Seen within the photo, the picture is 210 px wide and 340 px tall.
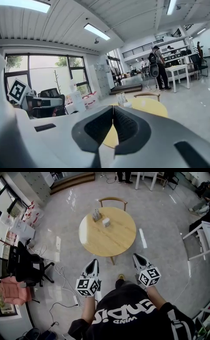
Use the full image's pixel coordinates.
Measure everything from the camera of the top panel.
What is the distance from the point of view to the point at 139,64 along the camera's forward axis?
4678mm

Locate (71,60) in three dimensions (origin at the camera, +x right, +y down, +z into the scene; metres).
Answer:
(-1.772, -1.178, 3.066)

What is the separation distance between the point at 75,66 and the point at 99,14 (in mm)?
2625

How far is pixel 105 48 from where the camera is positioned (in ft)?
12.62

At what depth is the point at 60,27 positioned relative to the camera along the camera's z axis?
1411 millimetres

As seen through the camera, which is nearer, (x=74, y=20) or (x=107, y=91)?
(x=74, y=20)

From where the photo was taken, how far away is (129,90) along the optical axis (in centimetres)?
318.1

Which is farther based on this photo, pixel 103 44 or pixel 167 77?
pixel 103 44

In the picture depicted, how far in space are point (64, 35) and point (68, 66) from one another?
1.43 metres

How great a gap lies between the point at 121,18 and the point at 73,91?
3.22 meters

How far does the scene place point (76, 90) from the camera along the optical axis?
2.46m

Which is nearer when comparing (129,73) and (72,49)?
(72,49)

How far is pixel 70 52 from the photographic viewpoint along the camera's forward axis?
272.3cm

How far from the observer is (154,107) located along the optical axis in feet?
1.46

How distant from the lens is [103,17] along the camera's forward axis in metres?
1.43

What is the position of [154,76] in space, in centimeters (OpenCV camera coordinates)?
(170.3, -21.8, 187.4)

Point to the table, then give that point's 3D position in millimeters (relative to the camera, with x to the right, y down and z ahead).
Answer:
(152, 106), at (396, 209, 471)

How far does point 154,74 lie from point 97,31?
243.2 centimetres
